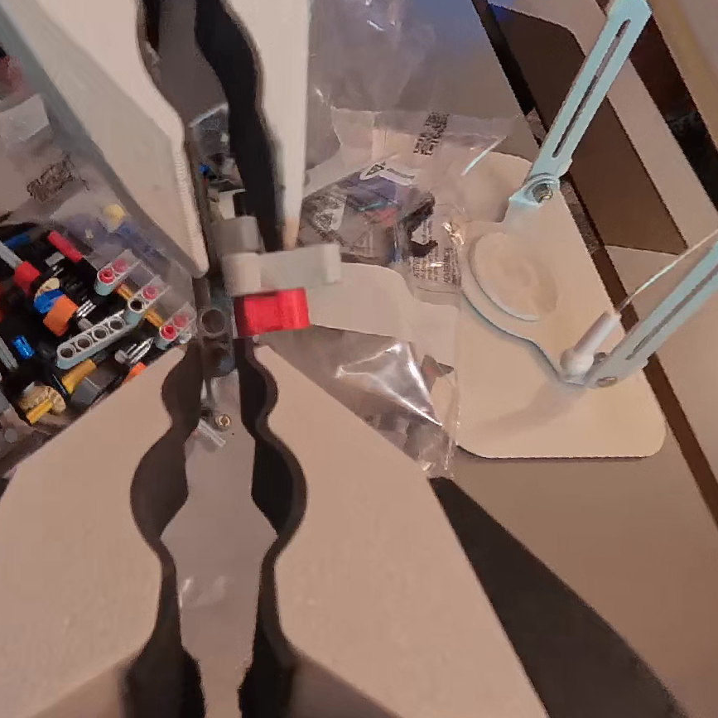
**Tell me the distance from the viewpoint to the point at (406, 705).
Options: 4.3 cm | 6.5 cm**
6.5 cm

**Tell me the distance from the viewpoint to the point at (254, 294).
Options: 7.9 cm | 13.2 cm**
13.2 cm

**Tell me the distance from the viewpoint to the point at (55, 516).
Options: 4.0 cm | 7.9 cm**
7.9 cm

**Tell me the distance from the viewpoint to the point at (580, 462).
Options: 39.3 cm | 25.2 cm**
39.3 cm

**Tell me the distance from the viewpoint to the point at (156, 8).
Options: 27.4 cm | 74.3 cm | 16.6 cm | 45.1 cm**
16.6 cm

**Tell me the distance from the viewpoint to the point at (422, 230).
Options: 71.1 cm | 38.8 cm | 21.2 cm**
38.8 cm

